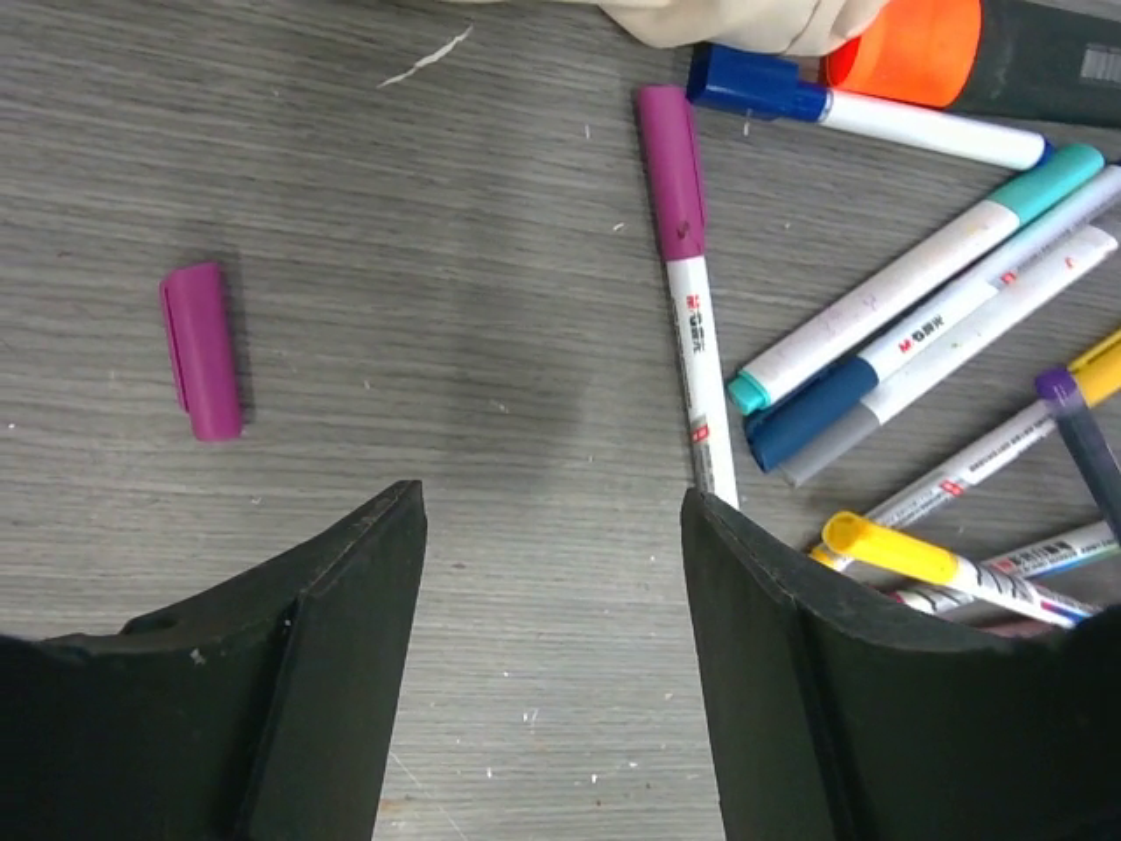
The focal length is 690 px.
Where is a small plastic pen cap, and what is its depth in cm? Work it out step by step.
Location: (729, 79)
Edge pixels: (691, 72), (826, 100)
Apparent size = √((826 − 691)² + (100 − 72)²) = 138 px
Real size ≈ 3.5 cm
Distance from the camera = focal length × real size / apparent size = 690 × 3.5 / 138 = 17.5 cm
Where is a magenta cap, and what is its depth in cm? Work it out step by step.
Location: (193, 298)
Edge pixels: (188, 267), (214, 440)
Apparent size = √((214 − 188)² + (440 − 267)²) = 175 px
Real size ≈ 4.1 cm
Distance from the camera = focal length × real size / apparent size = 690 × 4.1 / 175 = 16.2 cm
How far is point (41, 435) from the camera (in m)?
0.166
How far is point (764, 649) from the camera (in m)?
0.088
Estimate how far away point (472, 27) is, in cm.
16.2
